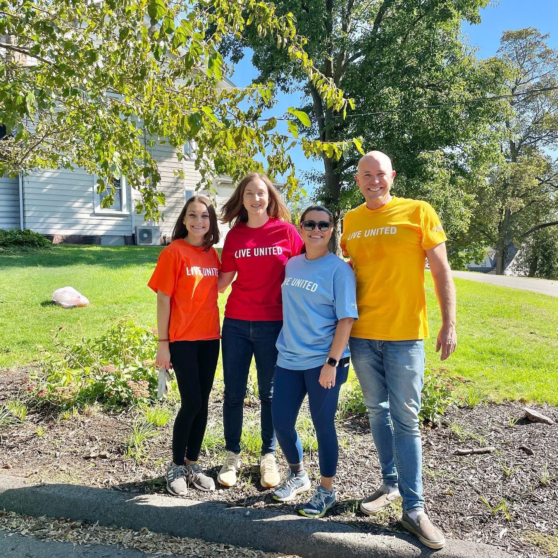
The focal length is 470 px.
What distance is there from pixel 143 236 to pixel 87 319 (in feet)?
34.4

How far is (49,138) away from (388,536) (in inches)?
234

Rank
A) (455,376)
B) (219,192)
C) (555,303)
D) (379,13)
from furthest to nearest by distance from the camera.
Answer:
1. (219,192)
2. (379,13)
3. (555,303)
4. (455,376)

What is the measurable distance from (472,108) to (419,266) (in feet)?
52.6

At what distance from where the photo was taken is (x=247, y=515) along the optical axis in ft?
9.08

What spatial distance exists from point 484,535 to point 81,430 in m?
2.99

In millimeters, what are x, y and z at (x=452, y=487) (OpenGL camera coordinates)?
(1136, -1367, -3076)

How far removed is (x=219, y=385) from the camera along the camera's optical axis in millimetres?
4891

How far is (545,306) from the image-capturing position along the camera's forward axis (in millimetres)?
11742

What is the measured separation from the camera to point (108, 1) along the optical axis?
285cm

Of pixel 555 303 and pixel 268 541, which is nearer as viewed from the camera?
pixel 268 541

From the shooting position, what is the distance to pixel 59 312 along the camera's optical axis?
7402 mm

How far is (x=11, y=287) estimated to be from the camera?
859cm

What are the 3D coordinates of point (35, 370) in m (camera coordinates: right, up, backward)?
(-2.61, -0.99, -5.05)

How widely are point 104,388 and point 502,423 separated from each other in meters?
3.49

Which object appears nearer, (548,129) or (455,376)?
(455,376)

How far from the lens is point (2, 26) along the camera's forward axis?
9.83ft

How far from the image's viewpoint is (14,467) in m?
3.33

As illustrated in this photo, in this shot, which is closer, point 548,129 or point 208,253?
point 208,253

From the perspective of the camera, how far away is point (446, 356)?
2602mm

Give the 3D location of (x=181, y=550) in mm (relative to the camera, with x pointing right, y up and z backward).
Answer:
(-547, -1532, -2646)

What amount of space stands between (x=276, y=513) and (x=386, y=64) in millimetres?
15908

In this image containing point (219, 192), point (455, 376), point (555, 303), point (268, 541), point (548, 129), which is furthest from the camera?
point (548, 129)
